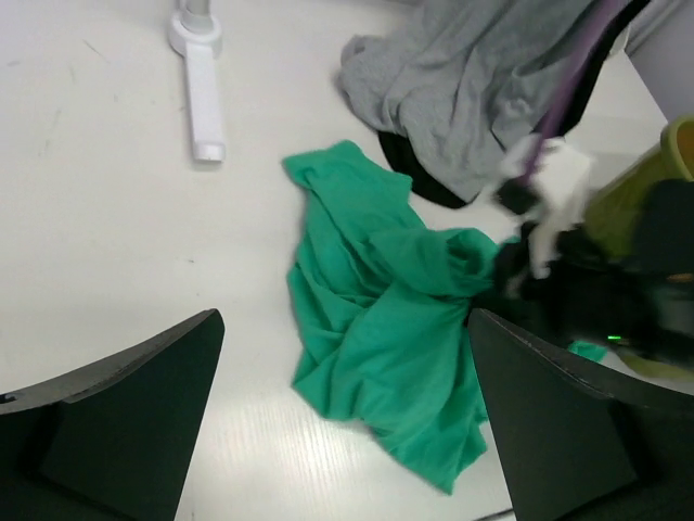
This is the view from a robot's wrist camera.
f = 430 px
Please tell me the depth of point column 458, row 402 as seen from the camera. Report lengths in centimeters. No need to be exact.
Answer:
37
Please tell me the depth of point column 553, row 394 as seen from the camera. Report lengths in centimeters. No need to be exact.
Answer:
9
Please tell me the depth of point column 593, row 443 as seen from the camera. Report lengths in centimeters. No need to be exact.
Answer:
7
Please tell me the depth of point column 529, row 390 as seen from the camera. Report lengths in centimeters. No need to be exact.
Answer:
10
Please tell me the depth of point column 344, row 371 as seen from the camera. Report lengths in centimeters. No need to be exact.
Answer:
35
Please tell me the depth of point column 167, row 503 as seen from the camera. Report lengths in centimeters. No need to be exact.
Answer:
11
